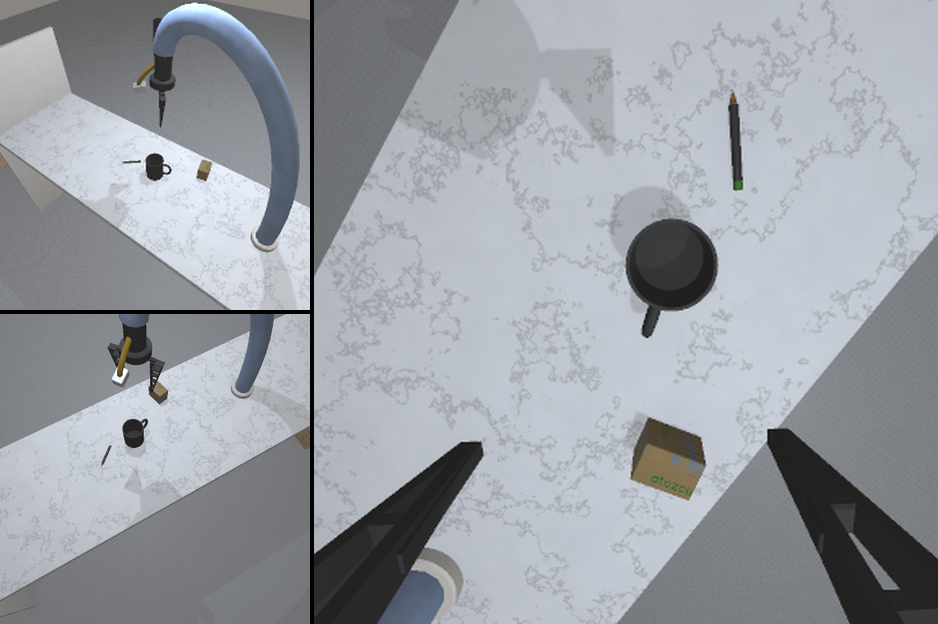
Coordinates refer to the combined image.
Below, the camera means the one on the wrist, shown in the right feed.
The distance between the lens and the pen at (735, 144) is 38 centimeters.
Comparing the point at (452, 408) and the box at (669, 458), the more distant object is the point at (452, 408).
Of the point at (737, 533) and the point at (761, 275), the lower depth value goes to the point at (761, 275).
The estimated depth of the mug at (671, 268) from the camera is 42 centimeters.
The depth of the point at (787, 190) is 40 centimeters.
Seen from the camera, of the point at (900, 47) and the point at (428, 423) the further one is the point at (428, 423).
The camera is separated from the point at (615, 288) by 43 centimeters.
